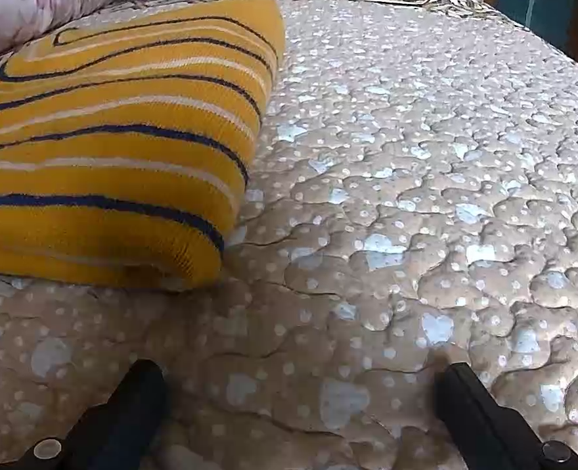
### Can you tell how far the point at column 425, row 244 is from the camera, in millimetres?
151 millimetres

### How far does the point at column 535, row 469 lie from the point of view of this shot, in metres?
0.059 metres

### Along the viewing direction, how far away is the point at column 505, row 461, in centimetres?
6.4 centimetres

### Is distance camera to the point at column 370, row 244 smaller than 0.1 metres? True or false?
False

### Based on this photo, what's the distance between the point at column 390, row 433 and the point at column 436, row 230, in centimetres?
8.9 centimetres

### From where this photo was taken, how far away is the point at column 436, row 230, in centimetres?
15.8 centimetres

